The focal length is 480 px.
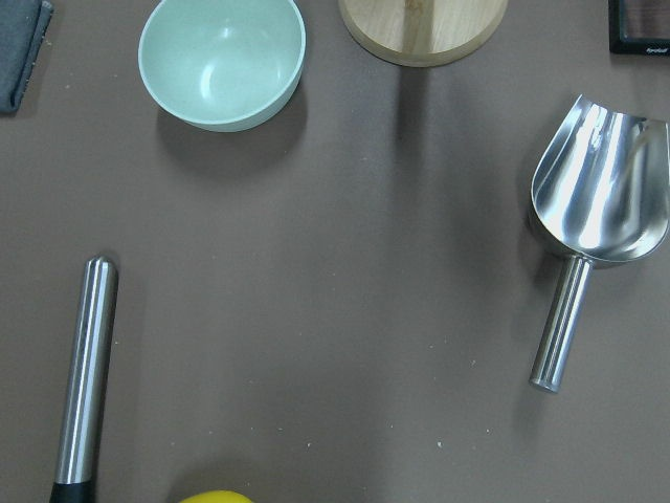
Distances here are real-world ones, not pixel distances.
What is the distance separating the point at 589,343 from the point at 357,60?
30.0 cm

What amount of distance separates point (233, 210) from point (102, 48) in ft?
0.69

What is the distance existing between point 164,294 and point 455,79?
0.31 m

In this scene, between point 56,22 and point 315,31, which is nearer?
point 315,31

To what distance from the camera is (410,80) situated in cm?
41.9

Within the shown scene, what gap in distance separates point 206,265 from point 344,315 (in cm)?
12.2

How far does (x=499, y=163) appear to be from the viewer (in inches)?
15.61

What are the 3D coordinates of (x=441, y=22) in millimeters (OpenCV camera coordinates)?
(90, -195, 414)

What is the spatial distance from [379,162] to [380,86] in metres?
0.07

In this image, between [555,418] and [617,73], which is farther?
[617,73]

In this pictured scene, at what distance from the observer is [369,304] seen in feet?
1.25

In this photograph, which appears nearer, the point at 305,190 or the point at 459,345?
the point at 459,345

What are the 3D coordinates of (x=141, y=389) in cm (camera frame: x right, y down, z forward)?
(-15.5, 11.1, 38.5)

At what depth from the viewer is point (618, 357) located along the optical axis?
1.173 ft

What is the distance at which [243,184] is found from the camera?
1.357 ft

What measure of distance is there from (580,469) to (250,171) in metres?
0.34

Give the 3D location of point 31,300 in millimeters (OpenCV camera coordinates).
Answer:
(-258, 43, 410)

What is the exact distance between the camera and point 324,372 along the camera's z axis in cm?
37.5

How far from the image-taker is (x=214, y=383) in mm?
381

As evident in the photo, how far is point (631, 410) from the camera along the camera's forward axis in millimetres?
349

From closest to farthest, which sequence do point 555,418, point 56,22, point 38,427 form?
point 555,418
point 38,427
point 56,22

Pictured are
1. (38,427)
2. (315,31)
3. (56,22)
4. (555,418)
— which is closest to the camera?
(555,418)

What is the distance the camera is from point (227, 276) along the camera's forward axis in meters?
0.40
